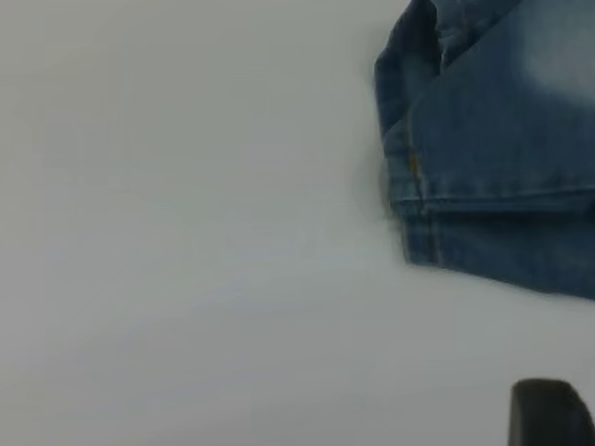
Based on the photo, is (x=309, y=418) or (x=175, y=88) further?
(x=175, y=88)

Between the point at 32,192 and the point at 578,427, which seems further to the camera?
the point at 32,192

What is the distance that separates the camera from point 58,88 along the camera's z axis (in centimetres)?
60.2

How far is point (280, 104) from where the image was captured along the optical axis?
1.924 ft

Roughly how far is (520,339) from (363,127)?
0.531ft

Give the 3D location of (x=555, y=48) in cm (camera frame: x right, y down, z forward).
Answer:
(15.0, -10.2, 56.4)

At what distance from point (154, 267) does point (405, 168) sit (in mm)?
143

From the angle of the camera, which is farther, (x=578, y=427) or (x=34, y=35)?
(x=34, y=35)

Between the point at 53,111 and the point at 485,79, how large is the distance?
0.253 metres

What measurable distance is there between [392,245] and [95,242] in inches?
6.27

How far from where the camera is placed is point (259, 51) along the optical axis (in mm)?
612

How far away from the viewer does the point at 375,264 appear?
517 mm

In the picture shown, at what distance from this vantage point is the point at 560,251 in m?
0.505

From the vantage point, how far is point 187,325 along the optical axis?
19.71 inches

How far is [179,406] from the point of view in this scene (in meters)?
0.474

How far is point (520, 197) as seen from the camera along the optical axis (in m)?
0.506

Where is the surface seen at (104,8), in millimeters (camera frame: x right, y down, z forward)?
(-123, -137, 642)

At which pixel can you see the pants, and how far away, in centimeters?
(594,144), 52.0 centimeters
